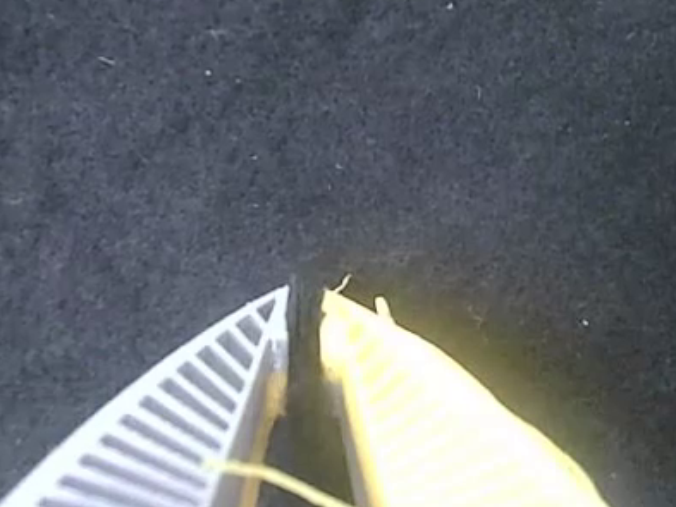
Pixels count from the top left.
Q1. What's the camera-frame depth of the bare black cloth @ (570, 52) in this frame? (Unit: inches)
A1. 5.7 inches.

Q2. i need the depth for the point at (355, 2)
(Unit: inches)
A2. 5.7 inches.

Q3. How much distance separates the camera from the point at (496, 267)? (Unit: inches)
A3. 5.6 inches.

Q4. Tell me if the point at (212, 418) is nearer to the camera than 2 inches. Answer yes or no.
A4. No.

